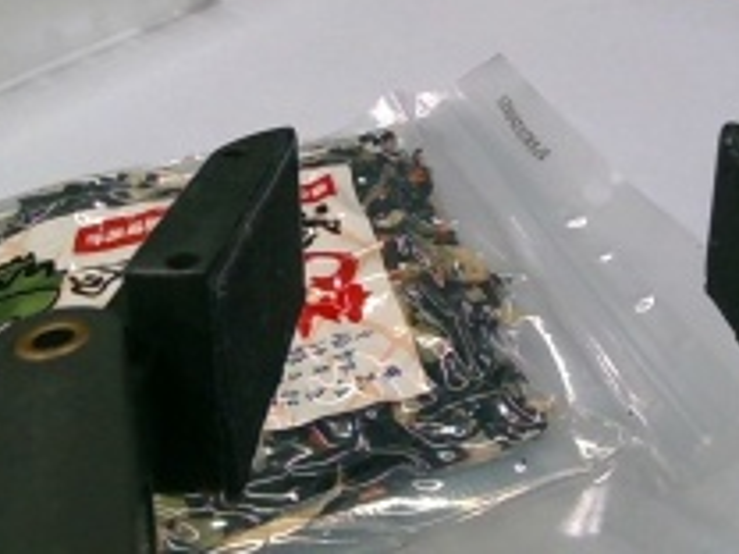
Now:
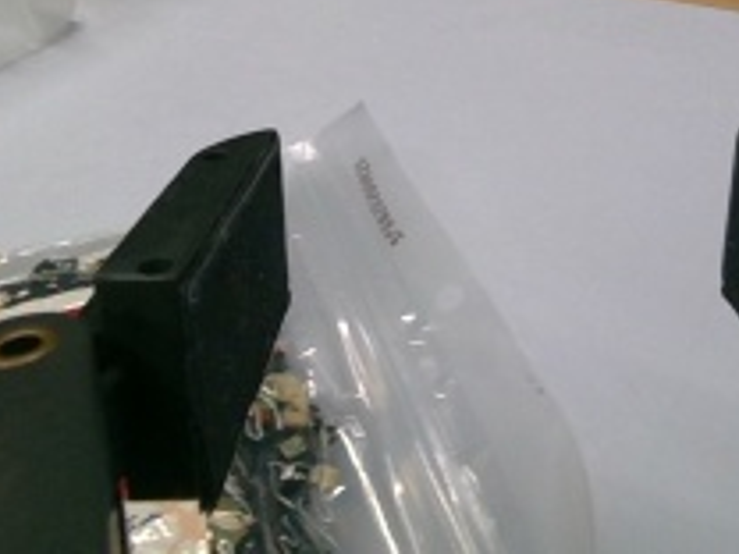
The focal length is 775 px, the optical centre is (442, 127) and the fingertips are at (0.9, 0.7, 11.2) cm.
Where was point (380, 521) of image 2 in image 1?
[563, 346]
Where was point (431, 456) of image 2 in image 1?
[603, 304]
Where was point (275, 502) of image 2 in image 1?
[468, 327]
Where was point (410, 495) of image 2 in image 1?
[585, 332]
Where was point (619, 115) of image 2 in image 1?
[727, 80]
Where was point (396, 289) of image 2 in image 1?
[547, 191]
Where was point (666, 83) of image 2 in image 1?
out of view
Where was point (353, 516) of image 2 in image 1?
[535, 346]
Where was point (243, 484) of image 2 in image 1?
[439, 316]
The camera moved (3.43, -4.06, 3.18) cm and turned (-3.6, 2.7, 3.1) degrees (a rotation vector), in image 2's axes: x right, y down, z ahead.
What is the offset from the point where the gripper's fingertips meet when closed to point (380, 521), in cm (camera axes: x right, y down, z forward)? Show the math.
In image 1: (563, 346)
Lens distortion: small
With the camera's turn undone = (563, 346) rotated by (3.6, -2.7, -3.1) degrees = (534, 287)
Disparity in y = 287 − 521 = -234 px
Pixels from centre = 287 − 127 = 160 px
Depth = (focal length × move down − pixels from centre × move ahead) ÷ disparity = (775 × (-4.06) − 160 × 3.18) ÷ (-234) = (-3146.5 − 508.8) ÷ (-234) = -3655.3 ÷ (-234) = 15.6 cm
Right of the camera = (x − centre x) × depth ÷ focal length = (380 − 442) × 15.6 ÷ 775 = -1.2 cm
Down from the camera = (y − centre y) × depth ÷ focal length = (521 − 127) × 15.6 ÷ 775 = 7.9 cm
From the fingertips = (right, down, depth) − fingertips = (-1.2, 7.9, 15.6) − (0.9, 0.7, 11.2) = (-2.1, 7.2, 4.4) cm
Between the fingers? no
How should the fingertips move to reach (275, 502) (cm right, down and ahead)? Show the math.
In image 1: (468, 327)
Lens distortion: small
With the camera's turn undone = (468, 327) rotated by (3.6, -2.7, -3.1) degrees = (441, 275)
Disparity in y = 275 − 502 = -227 px
Pixels from centre = 275 − 127 = 148 px
Depth = (focal length × move down − pixels from centre × move ahead) ÷ disparity = (775 × (-4.06) − 148 × 3.18) ÷ (-227) = (-3146.5 − 470.64) ÷ (-227) = -3617.14 ÷ (-227) = 15.9 cm
Right of the camera = (x − centre x) × depth ÷ focal length = (275 − 442) × 15.9 ÷ 775 = -3.4 cm
Down from the camera = (y − centre y) × depth ÷ focal length = (502 − 127) × 15.9 ÷ 775 = 7.7 cm
From the fingertips = (right, down, depth) − fingertips = (-3.4, 7.7, 15.9) − (0.9, 0.7, 11.2) = (-4.3, 7.0, 4.7) cm
Between the fingers? no
